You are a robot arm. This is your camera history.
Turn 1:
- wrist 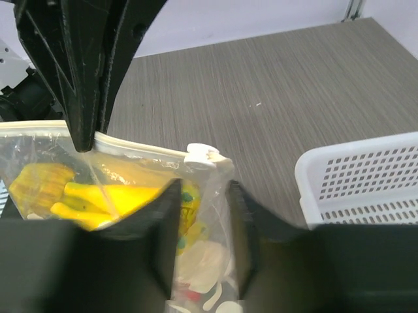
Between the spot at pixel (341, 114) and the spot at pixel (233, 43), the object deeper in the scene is the spot at pixel (233, 43).
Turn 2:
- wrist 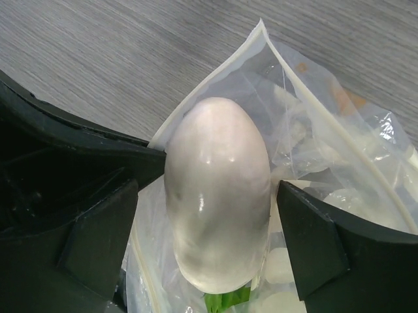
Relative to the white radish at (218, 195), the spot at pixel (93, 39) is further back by 0.134 m.
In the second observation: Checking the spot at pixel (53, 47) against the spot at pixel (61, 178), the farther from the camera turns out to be the spot at pixel (53, 47).
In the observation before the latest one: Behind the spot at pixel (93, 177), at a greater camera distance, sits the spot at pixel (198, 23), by 0.517 m.
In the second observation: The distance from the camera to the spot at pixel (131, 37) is 0.243 m.
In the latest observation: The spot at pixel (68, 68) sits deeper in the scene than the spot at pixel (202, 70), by 0.038 m.
